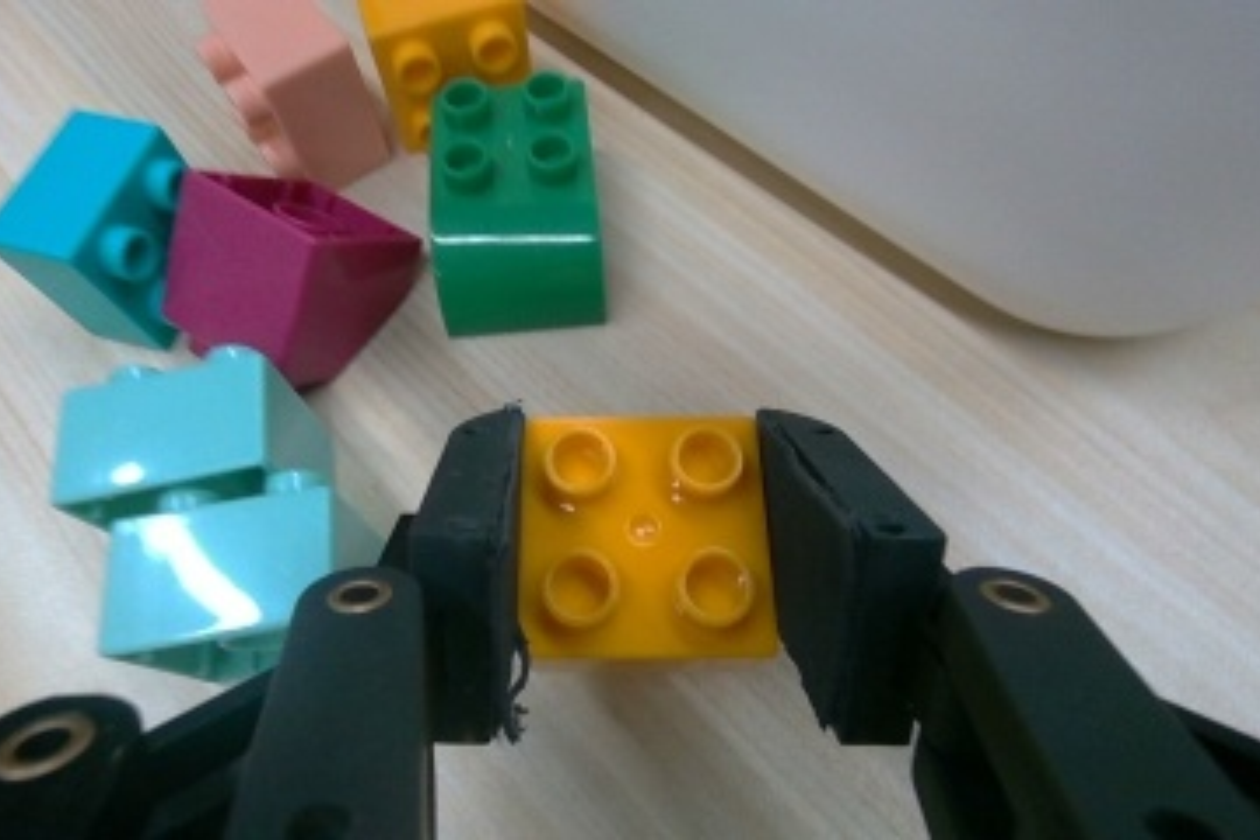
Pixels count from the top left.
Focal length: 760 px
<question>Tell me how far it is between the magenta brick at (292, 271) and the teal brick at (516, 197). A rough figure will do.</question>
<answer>In the real scene, the magenta brick at (292, 271) and the teal brick at (516, 197) are separated by 4 cm, point to point.</answer>
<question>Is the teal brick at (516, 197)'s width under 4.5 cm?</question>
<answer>yes</answer>
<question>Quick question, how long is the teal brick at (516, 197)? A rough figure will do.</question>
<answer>The overall length of the teal brick at (516, 197) works out to 5 cm.</answer>
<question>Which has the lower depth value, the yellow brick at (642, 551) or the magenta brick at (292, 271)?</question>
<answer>Of the yellow brick at (642, 551) and the magenta brick at (292, 271), nearest the camera position is the yellow brick.</answer>
